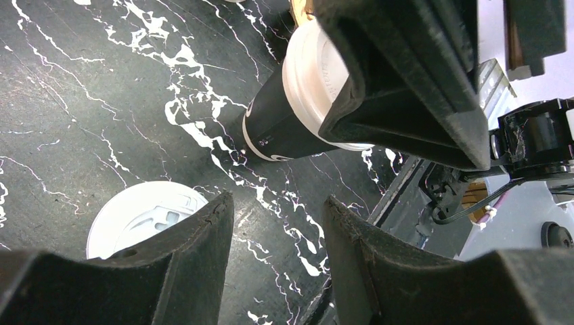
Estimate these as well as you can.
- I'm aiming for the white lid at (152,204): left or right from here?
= left
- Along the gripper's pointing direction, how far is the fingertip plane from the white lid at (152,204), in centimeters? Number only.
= 2.5
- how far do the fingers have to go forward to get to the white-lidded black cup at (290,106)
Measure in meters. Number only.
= 0.062
